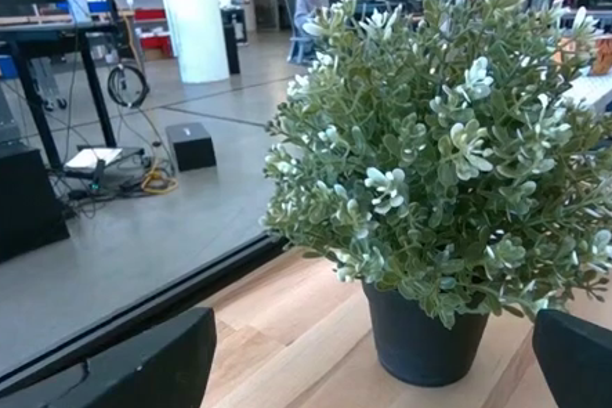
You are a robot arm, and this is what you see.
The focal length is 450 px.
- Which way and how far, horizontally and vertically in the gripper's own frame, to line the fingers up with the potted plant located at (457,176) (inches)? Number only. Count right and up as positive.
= 1.4, 0.9
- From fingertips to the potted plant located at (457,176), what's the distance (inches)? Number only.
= 3.2
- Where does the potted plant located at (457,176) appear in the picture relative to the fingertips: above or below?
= above
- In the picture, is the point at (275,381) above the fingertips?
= no
